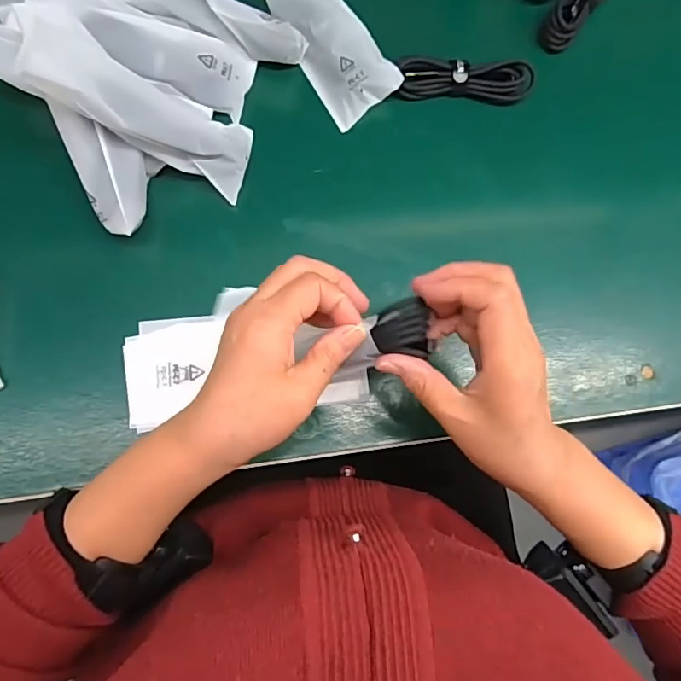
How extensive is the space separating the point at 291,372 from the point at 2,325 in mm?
250

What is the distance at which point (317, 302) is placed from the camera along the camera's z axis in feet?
0.94

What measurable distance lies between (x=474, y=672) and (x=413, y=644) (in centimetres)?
2.5

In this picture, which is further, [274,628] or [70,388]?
[70,388]

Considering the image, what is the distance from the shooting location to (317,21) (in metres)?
0.40

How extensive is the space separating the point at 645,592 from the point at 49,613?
1.069 feet

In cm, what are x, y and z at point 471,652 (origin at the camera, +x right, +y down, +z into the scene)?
(5.3, 12.6, 21.0)

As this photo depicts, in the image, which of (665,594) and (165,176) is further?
(165,176)

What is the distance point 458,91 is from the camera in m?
0.41

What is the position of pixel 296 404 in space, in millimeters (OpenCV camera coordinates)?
(-23, 34, 274)

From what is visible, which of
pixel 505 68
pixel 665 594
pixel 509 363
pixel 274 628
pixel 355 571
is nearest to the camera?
pixel 274 628

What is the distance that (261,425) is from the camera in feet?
0.87

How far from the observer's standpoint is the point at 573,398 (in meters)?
0.39

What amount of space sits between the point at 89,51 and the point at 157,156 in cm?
7.2

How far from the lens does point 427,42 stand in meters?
0.51

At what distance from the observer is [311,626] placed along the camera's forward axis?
206 millimetres

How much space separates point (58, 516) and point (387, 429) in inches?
8.33

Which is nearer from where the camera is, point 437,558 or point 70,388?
point 437,558

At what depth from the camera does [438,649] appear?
0.21 meters

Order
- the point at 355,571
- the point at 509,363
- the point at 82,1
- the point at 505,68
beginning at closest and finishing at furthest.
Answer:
the point at 355,571
the point at 509,363
the point at 82,1
the point at 505,68

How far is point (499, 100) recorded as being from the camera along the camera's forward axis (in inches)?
16.71

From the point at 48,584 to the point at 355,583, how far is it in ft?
0.52

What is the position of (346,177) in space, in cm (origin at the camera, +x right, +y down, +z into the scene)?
(0.5, -13.0, 40.8)
